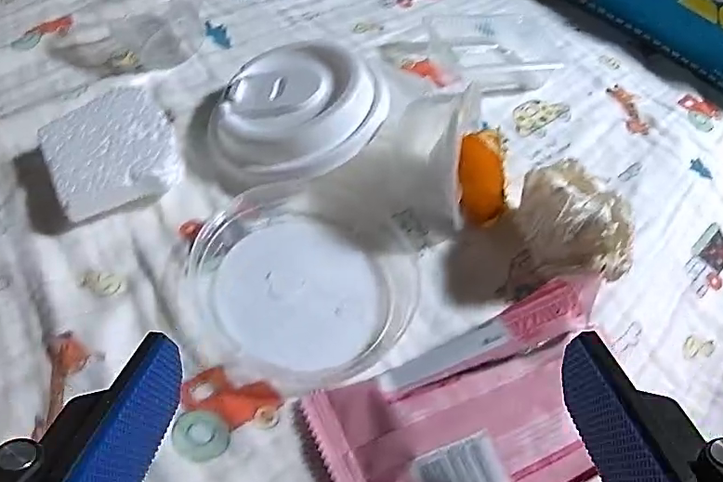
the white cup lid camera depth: 10.6in
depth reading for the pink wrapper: 7.2in
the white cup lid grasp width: 3.5in
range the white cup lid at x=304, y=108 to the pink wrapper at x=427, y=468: 6.7in
